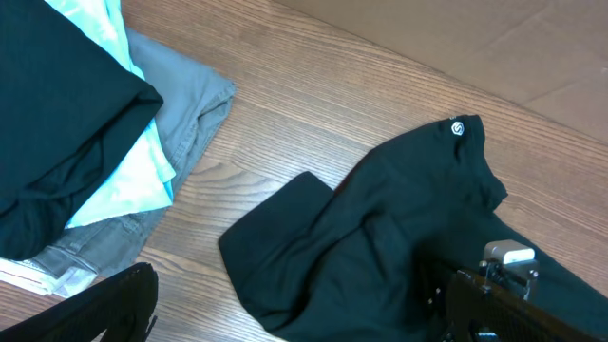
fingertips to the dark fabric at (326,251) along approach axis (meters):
0.234
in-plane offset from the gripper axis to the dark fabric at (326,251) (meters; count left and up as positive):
-0.026, -0.188
